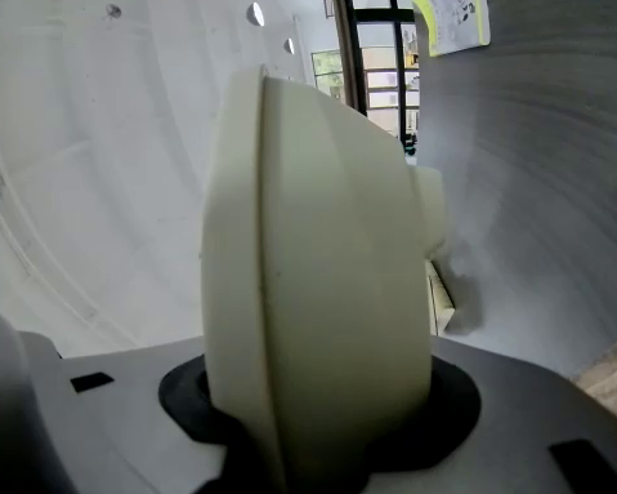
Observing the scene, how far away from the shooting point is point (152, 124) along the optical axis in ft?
7.07

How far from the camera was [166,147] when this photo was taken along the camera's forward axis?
8.210ft

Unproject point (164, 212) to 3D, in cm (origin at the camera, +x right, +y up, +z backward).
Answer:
(-223.8, 50.9, -258.3)

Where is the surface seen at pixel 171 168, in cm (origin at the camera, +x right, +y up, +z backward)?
(-225.8, 126.0, -266.6)

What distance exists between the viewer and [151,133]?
2.17 metres

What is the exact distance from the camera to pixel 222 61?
10.326 ft

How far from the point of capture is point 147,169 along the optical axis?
222.4 centimetres

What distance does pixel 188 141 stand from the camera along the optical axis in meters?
2.94

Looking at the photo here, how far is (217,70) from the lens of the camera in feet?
10.23

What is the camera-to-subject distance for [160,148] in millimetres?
2386

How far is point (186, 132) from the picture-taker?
282.4 centimetres
